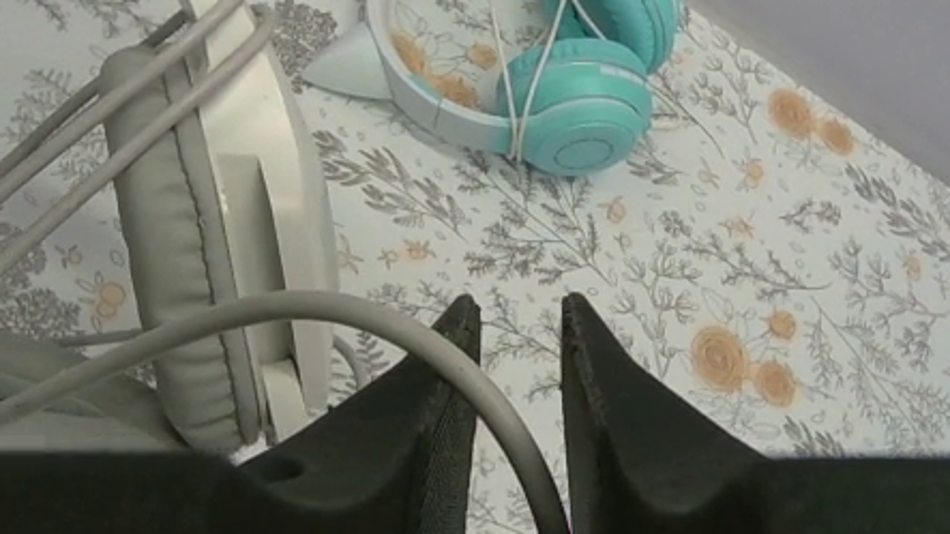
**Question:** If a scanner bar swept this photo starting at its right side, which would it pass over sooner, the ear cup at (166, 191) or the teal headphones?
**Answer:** The teal headphones.

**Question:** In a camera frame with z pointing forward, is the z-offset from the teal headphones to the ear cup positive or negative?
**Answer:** Negative.

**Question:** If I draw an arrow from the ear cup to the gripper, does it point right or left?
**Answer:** Right.

